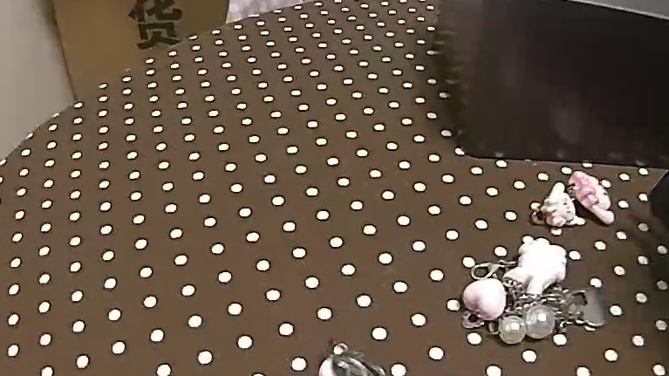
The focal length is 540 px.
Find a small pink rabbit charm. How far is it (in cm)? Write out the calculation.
Pixel: (590, 192)
Edge pixels: (570, 177), (611, 209)
Span in pixels = √((611 - 570)² + (209 - 177)²) = 52 px
True span ≈ 1.9 cm
Depth = focal length × true span / span in pixels = 540 × 1.9 / 52 = 19.7 cm
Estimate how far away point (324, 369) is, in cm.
13.6
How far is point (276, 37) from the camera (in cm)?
24.4
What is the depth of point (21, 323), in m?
0.132
